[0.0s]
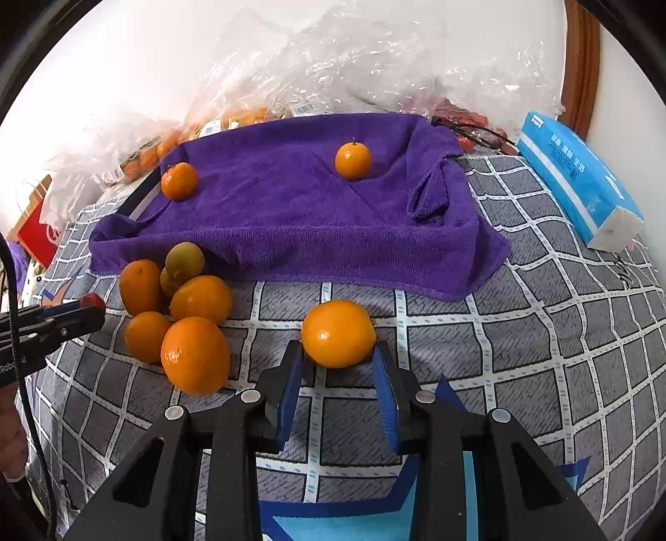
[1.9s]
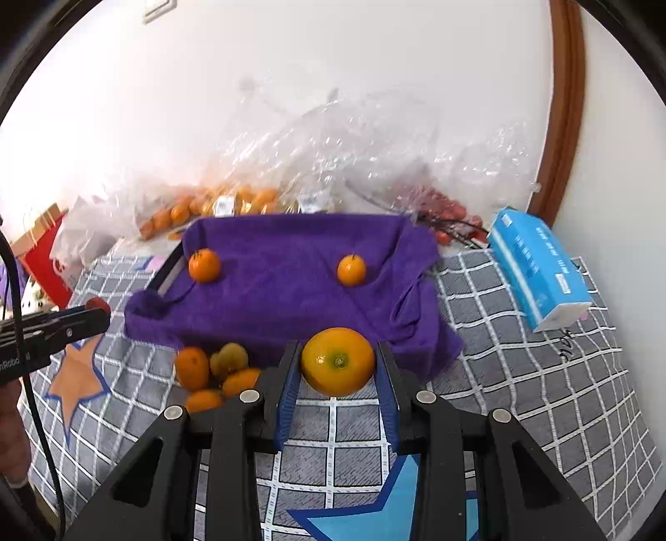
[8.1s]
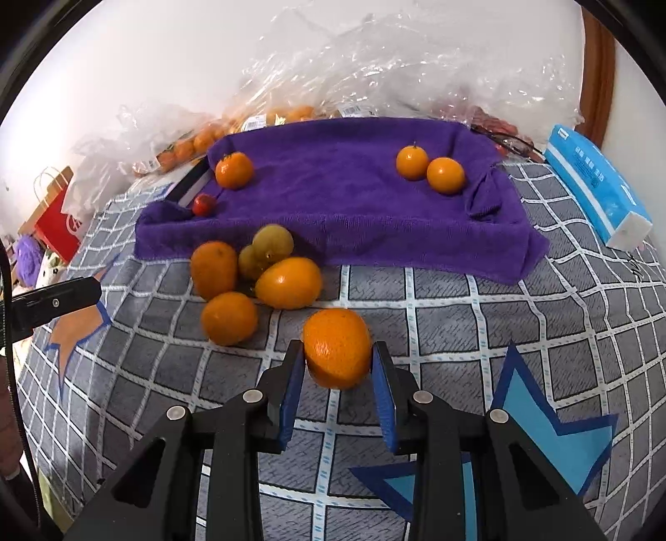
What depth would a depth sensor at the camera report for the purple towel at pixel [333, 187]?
23.0 cm

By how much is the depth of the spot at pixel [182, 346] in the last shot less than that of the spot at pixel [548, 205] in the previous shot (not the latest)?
25.3 cm

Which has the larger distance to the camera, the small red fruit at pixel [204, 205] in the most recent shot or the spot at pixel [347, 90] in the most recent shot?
the spot at pixel [347, 90] in the most recent shot

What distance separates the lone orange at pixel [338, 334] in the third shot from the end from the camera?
10.4 cm

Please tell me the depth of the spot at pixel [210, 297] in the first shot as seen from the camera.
12.8 cm

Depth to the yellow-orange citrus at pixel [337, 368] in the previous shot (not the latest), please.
9.7 cm

